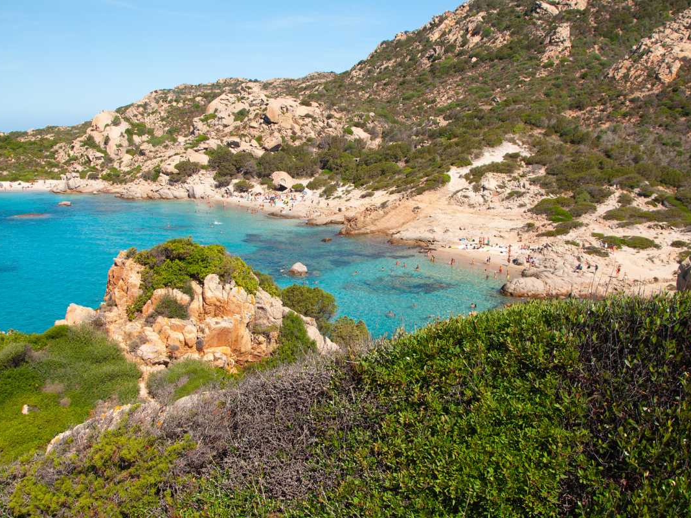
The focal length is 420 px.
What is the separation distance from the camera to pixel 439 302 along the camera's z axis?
82.9 feet

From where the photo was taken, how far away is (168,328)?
45.0 feet

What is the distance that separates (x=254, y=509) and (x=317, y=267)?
85.7 ft

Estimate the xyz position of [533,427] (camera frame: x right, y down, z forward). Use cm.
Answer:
(271, 243, 617)

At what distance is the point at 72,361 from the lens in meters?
12.1

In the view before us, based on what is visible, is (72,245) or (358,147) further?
(358,147)

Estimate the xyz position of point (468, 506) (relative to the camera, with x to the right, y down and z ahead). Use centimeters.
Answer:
(159, 322, 552)

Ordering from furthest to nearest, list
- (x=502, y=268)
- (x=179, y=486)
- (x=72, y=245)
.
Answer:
1. (x=72, y=245)
2. (x=502, y=268)
3. (x=179, y=486)

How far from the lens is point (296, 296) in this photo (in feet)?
67.3

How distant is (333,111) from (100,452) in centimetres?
7234

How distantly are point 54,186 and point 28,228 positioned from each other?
3064 centimetres

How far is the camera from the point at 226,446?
24.9ft

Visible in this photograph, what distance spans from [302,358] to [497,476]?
8556 millimetres

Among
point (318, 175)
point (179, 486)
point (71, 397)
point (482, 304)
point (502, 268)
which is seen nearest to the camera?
point (179, 486)

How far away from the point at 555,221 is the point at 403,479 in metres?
36.1

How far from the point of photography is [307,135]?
222 feet

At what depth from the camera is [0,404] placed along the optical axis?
10.8 metres

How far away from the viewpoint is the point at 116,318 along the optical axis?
571 inches

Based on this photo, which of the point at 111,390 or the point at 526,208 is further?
the point at 526,208

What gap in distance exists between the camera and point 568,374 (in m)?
6.99

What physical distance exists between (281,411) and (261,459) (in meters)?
1.07

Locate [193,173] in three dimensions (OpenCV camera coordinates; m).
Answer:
(-23.37, -13.11, 63.73)

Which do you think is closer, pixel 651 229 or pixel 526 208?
pixel 651 229
